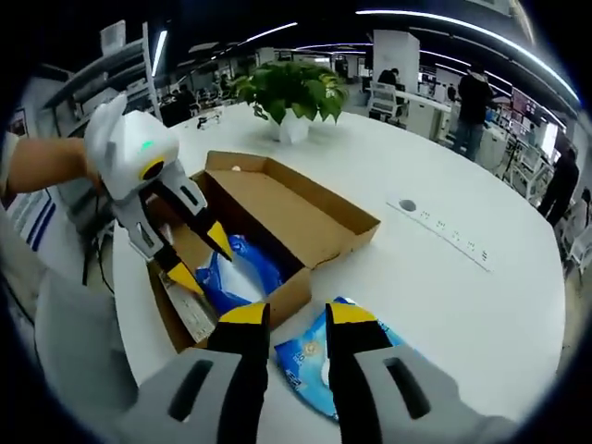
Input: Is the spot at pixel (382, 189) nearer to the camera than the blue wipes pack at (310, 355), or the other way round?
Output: The blue wipes pack at (310, 355)
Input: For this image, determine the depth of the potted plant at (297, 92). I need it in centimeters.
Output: 48.4 centimeters
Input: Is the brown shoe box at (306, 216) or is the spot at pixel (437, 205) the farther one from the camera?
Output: The spot at pixel (437, 205)
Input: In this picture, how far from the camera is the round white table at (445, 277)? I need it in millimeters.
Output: 240 millimeters
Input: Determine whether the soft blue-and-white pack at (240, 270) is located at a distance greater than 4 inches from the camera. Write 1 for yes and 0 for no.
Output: 1
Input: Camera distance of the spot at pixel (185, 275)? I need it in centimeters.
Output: 16.9 centimeters
